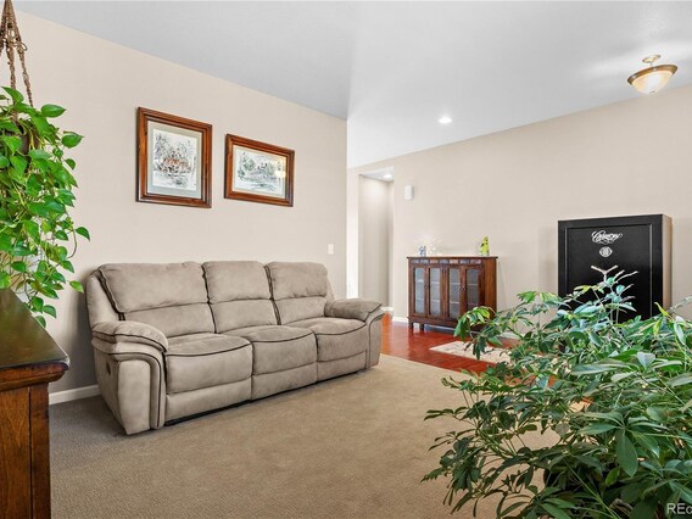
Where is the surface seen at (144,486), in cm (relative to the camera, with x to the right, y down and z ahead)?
(-87, 98, 174)

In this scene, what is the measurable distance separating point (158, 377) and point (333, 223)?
2.73 meters

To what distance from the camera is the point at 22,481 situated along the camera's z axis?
55 centimetres

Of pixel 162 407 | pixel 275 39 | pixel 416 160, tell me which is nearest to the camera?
pixel 162 407

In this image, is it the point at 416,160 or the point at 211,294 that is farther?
the point at 416,160

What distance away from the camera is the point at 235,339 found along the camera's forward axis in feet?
8.72

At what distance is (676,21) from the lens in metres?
2.71

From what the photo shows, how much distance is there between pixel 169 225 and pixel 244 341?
1.33 meters

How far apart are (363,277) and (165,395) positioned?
514 cm

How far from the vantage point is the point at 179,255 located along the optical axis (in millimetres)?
3407

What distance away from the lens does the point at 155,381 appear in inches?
88.9

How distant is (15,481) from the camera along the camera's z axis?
0.54m

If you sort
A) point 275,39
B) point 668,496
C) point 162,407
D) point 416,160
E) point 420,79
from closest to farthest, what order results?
point 668,496 < point 162,407 < point 275,39 < point 420,79 < point 416,160

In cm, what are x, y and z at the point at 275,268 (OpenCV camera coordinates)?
(-65, 9, 372)

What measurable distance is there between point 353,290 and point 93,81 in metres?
5.23

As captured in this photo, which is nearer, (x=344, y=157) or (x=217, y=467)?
(x=217, y=467)

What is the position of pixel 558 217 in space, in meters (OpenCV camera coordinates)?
(2.48, -0.49, 4.59)

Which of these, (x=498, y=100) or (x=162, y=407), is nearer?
(x=162, y=407)

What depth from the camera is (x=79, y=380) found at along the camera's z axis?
2913 millimetres

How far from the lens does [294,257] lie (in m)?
4.24

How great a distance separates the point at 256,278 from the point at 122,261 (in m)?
1.03

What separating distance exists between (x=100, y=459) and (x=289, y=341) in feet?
4.11

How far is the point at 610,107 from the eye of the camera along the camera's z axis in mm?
4185
